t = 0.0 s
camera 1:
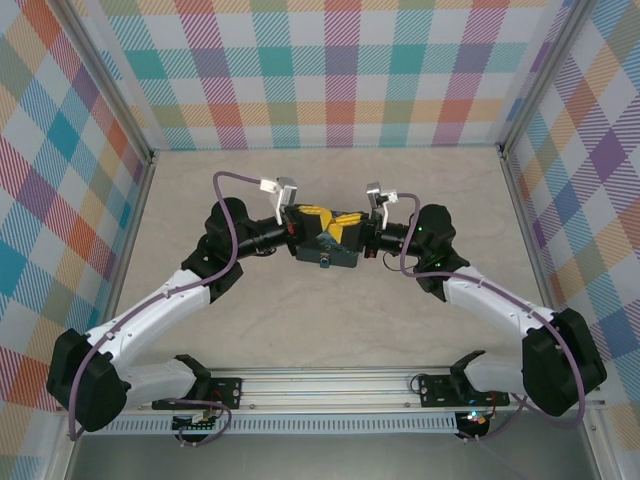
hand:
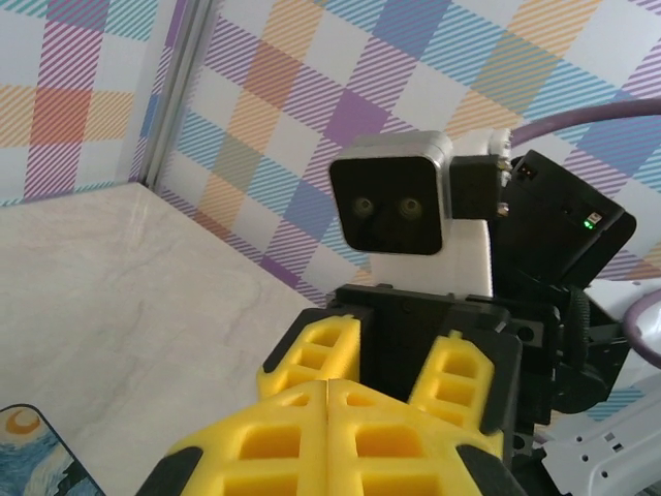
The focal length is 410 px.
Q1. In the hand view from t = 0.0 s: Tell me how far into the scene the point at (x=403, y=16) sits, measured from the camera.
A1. ~61.4 centimetres

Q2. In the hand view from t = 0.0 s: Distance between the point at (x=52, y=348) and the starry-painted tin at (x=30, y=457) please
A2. ~18.3 centimetres

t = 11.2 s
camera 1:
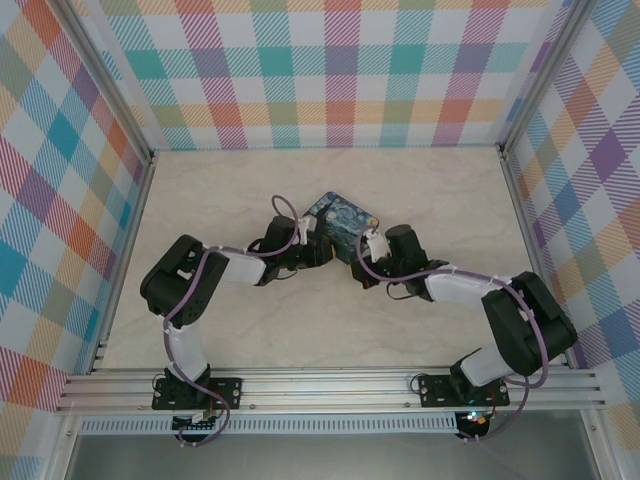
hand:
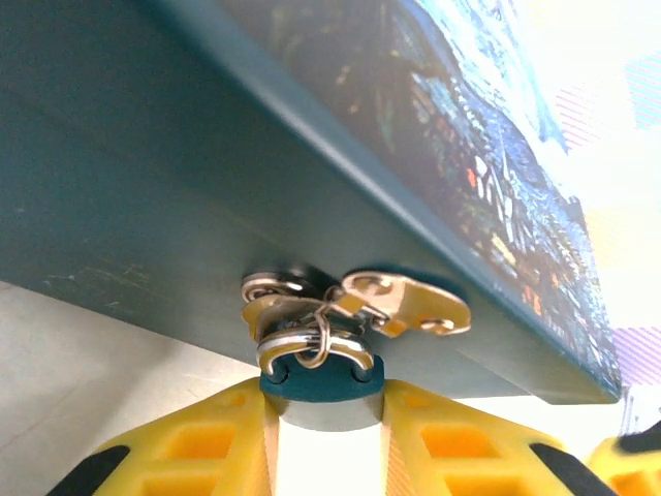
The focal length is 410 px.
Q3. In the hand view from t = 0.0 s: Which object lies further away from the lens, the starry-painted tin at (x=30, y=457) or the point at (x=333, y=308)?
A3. the starry-painted tin at (x=30, y=457)

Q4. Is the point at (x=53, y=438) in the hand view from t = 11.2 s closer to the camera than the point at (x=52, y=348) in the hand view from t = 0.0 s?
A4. yes

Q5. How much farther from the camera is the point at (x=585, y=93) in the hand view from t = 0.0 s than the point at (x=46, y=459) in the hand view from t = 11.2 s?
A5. 47.9 centimetres

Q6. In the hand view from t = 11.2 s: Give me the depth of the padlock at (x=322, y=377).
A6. ~8.2 centimetres

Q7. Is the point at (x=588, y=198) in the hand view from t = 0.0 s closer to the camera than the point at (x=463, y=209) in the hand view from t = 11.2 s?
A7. no

